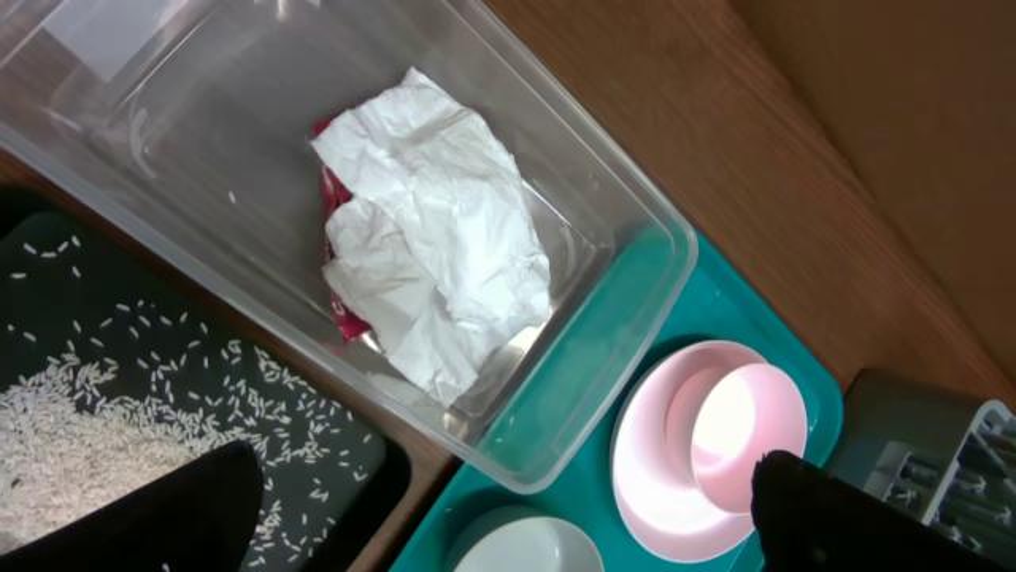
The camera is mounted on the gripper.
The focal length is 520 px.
Could you tell me the width of the white napkin near <438, 269> in cm?
About 17.7 cm

What is the distance between the white napkin near <438, 269> and the pale pink plate near <683, 529>, measured point to point in cm?
About 32.2 cm

